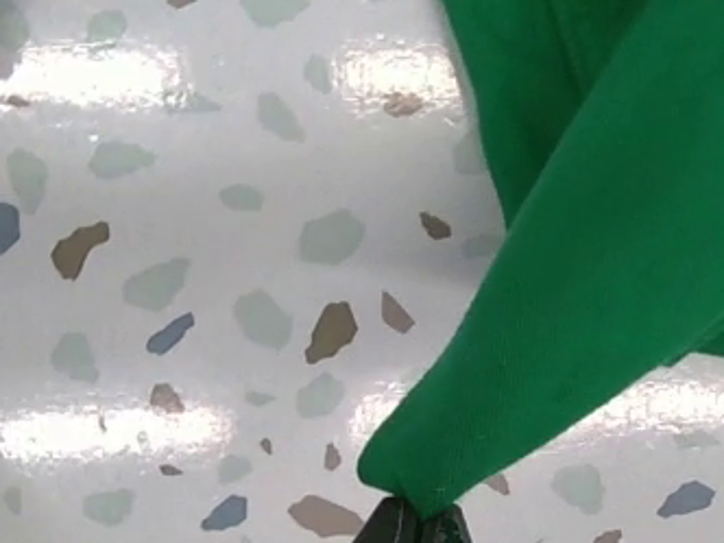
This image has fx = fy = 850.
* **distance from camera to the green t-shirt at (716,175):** 17.3 cm.
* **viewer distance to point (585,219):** 17.3 cm.
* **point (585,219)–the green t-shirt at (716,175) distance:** 2.9 cm.
